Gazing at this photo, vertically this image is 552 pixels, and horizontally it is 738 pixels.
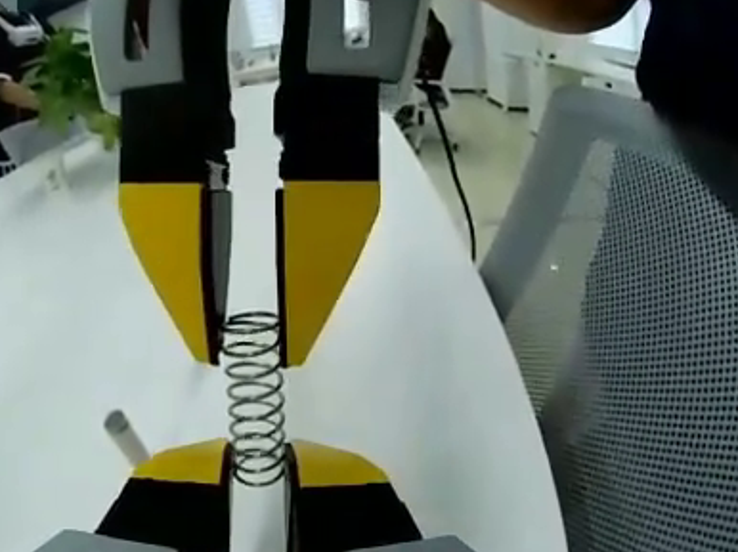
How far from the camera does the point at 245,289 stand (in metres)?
0.319

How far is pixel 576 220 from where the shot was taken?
26.1 cm

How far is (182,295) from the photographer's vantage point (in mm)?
83

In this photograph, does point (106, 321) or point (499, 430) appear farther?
point (106, 321)

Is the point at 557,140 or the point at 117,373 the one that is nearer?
the point at 117,373

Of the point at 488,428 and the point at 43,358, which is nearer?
the point at 488,428

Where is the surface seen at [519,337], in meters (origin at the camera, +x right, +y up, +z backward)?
(0.123, -0.049, -0.309)

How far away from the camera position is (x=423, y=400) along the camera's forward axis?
8.88 inches

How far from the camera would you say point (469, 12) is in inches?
167.58

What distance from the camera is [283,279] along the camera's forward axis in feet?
0.277

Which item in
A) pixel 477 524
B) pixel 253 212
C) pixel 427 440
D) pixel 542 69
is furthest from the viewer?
pixel 542 69

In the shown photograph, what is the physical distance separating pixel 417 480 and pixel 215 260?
6.06 inches

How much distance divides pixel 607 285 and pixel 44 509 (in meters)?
0.357

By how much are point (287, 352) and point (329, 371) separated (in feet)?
0.527

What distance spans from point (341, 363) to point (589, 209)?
0.199m

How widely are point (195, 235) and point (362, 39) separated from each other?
0.056 meters

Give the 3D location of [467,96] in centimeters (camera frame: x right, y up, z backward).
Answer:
(144.3, 235.5, -500.7)

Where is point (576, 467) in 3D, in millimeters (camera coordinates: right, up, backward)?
(134, -114, -205)

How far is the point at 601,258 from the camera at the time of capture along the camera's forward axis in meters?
0.239

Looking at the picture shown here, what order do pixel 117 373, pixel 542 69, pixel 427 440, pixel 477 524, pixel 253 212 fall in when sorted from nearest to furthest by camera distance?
pixel 477 524, pixel 427 440, pixel 117 373, pixel 253 212, pixel 542 69

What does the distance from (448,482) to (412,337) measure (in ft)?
0.358

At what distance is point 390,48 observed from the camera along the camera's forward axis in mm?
77

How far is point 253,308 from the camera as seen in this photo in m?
0.298
